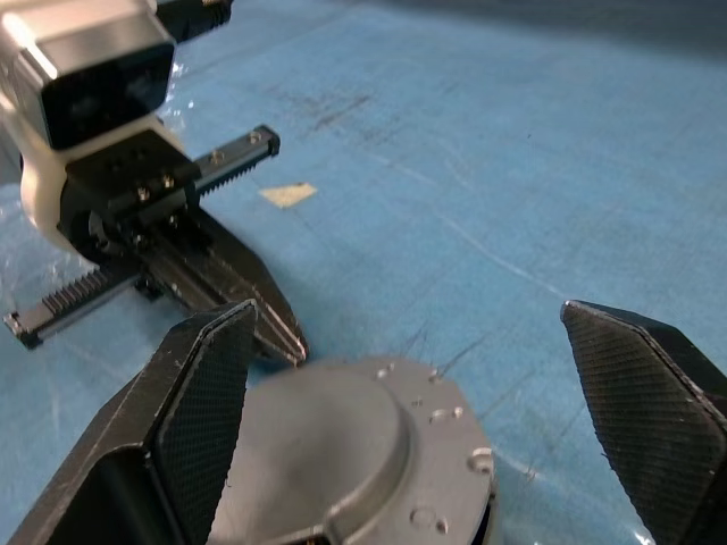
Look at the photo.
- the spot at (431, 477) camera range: 10.1 centimetres
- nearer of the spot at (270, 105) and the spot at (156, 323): the spot at (156, 323)
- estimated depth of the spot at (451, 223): 23.1 centimetres
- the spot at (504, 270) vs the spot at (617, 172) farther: the spot at (617, 172)
